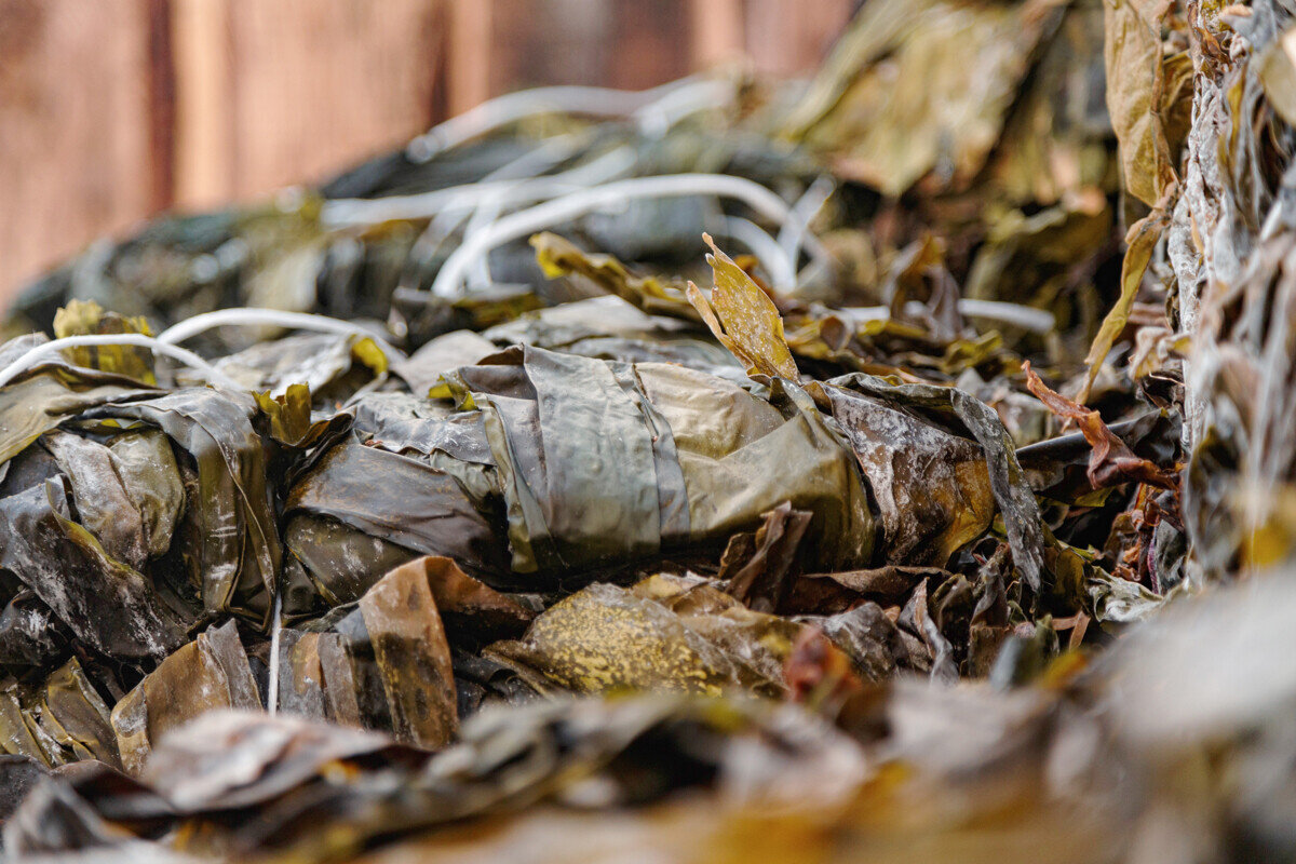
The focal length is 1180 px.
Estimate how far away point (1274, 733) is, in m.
0.20
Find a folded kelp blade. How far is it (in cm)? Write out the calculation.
Position in the image: (650, 460)
Endpoints: (433, 394), (861, 491)
Size in the image = √((861 − 433)² + (491 − 394)²) = 439 px
Real size ≈ 12.3 cm
Depth = focal length × real size ÷ size in the image = 1180 × 12.3 ÷ 439 = 33.1 cm
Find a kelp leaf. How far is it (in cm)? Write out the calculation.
Position in the image: (1129, 289)
Endpoints: (1082, 401), (1162, 199)
Size in the image = √((1162 − 1082)² + (401 − 199)²) = 217 px
Real size ≈ 6.6 cm
Depth = focal length × real size ÷ size in the image = 1180 × 6.6 ÷ 217 = 35.9 cm
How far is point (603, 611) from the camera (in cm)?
31.5
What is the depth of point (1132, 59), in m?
0.38
